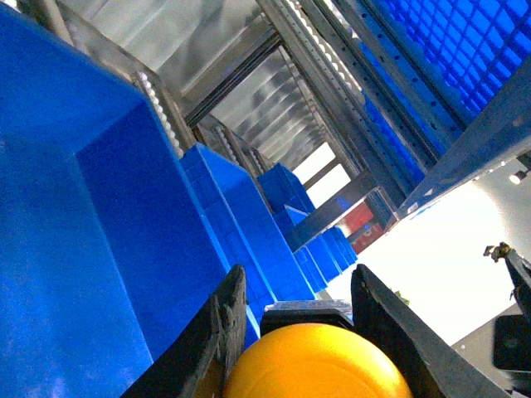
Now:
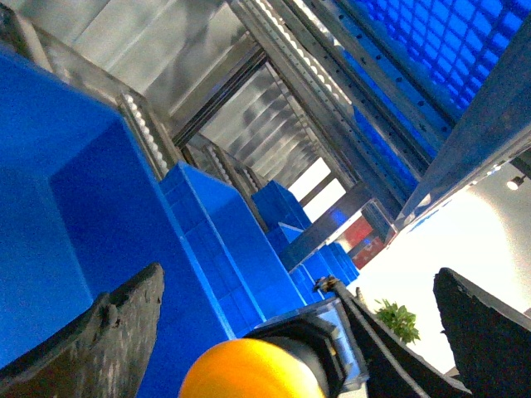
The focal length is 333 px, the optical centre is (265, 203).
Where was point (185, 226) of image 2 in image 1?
[202, 205]
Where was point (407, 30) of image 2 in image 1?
[426, 33]
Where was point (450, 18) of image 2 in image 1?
[467, 28]
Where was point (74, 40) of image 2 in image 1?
[92, 15]
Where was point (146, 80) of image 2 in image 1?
[160, 58]
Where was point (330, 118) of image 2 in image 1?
[341, 107]
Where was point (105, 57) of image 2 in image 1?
[122, 34]
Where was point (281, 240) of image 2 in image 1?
[287, 222]
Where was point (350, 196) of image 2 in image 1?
[356, 183]
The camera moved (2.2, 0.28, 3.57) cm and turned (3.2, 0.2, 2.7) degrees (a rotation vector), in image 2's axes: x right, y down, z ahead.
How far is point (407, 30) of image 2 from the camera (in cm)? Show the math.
Match in image 1: (426, 33)
Lens distortion: small
Corrected for the turn = (426, 33) rotated by (-3.2, -0.2, -2.7) degrees = (413, 49)
Parallax in y = 49 - 30 = 19 px
Pixels from centre = 49 - 203 = -154 px
Depth = (focal length * move down - pixels from centre * move ahead) / parallax = (333 * 0.28 - (-154) * 3.57) / 19 = (93.24 - (-549.78)) / 19 = 643.02 / 19 = 33.8 cm
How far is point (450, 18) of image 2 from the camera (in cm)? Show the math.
Match in image 1: (467, 28)
Lens distortion: small
Corrected for the turn = (467, 28) rotated by (-3.2, -0.2, -2.7) degrees = (452, 43)
Parallax in y = 43 - 18 = 25 px
Pixels from centre = 43 - 203 = -160 px
Depth = (focal length * move down - pixels from centre * move ahead) / parallax = (333 * 0.28 - (-160) * 3.57) / 25 = (93.24 - (-571.2)) / 25 = 664.44 / 25 = 26.6 cm
